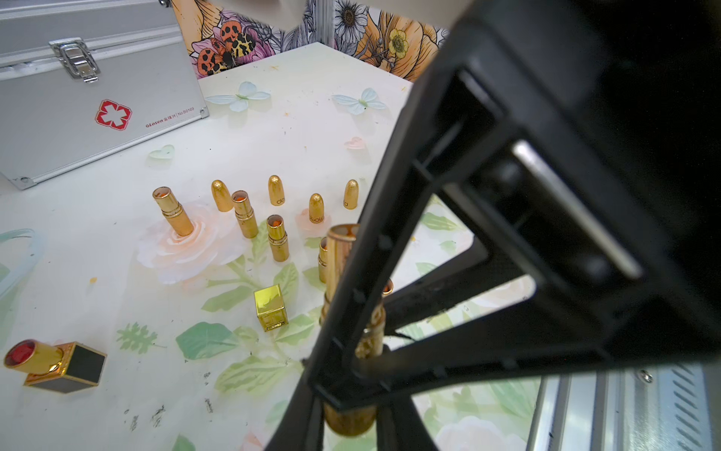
1. Fingertips to the gold bullet-shaped lipstick seen at [169, 204], what's the distance in centimetres? Tell me briefly.
roughly 26.8 cm
